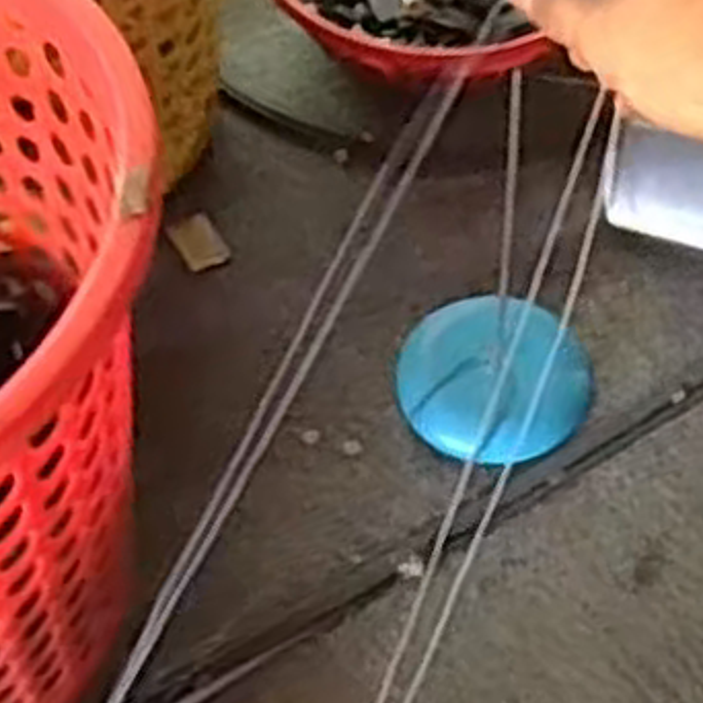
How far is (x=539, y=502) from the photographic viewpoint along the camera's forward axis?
63.7 centimetres

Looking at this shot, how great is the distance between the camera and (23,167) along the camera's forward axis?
0.52 metres

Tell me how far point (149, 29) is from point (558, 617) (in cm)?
29.9

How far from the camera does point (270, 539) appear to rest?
61.7 cm

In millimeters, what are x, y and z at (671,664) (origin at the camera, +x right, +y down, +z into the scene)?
(131, 128, 592)

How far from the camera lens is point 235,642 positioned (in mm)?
591

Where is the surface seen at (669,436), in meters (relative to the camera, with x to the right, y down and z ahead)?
(0.145, 0.039, 0.653)

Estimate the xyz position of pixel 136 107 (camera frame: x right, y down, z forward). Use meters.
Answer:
(-0.062, -0.070, 0.419)

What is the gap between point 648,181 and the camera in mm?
678

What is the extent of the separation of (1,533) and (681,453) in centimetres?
33.4

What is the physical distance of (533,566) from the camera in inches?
24.28

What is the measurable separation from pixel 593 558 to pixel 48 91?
0.30 metres

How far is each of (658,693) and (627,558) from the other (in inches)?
2.32

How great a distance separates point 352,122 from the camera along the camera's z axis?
0.76m

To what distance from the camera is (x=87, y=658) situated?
546mm

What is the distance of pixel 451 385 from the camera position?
64.7 centimetres
